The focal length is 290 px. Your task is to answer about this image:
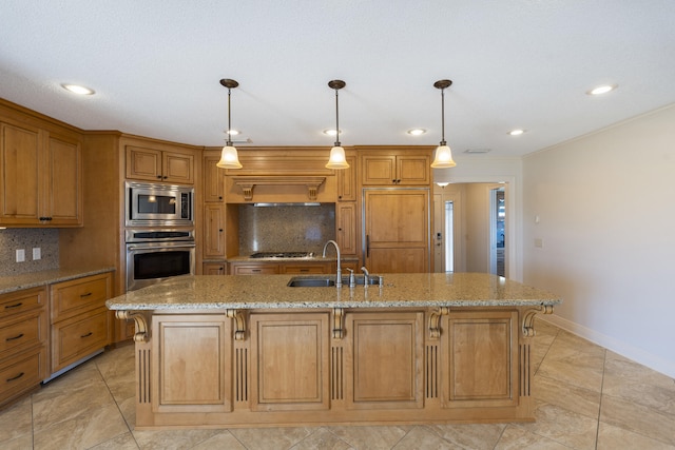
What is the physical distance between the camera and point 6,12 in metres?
1.41

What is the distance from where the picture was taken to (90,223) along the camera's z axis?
318 centimetres

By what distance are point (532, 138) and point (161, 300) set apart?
409cm

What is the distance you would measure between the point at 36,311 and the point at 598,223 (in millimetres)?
5386

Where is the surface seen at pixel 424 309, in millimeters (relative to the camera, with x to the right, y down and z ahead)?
(571, 553, 1927)

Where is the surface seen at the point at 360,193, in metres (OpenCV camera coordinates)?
(0.30, -0.41, 3.83)

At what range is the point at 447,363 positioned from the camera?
193 cm

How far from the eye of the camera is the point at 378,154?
383cm

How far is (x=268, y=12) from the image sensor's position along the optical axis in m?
1.43

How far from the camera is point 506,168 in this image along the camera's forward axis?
446 cm

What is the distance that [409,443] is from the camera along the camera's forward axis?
178cm

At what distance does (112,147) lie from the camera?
3.17 meters

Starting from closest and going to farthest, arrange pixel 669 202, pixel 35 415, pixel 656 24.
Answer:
pixel 656 24
pixel 35 415
pixel 669 202

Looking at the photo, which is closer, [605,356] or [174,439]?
[174,439]

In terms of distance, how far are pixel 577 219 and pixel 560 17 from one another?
9.26ft

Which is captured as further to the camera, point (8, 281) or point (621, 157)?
point (621, 157)

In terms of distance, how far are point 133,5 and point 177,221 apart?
8.51ft

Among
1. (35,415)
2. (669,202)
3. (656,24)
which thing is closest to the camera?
(656,24)

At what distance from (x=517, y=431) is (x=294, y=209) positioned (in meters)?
3.43

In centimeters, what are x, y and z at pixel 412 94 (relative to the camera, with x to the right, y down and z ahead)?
(59, -103, 232)

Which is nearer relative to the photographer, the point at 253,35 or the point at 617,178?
the point at 253,35

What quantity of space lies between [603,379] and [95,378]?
4.38m

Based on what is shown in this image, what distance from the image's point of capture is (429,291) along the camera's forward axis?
194 cm
